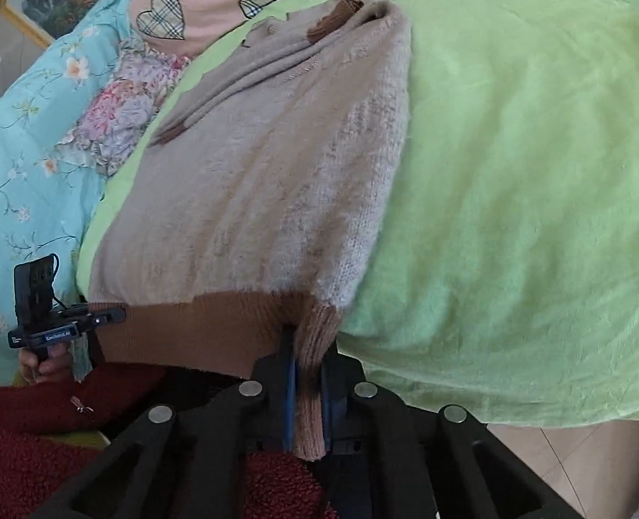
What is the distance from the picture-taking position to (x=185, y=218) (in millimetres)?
196

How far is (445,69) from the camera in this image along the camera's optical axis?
104mm

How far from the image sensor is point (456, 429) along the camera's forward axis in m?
0.057

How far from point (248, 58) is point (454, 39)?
27.4cm

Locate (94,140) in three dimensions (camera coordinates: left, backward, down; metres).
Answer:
(0.595, -0.555, -0.320)

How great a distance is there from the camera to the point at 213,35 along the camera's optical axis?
57.0 cm

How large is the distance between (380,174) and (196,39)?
83.6 centimetres

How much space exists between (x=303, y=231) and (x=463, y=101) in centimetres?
8.2

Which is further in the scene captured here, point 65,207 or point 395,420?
point 65,207

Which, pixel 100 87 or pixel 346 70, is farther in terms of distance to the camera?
pixel 100 87

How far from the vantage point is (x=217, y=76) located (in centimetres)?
32.0

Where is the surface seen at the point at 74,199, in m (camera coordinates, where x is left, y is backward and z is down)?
(0.605, -0.521, -0.150)

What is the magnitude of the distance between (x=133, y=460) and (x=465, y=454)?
0.079 meters

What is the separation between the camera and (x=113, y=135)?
0.586 meters

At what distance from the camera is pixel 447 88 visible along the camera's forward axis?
0.098 metres

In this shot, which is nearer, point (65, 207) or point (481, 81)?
point (481, 81)

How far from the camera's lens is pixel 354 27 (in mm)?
224
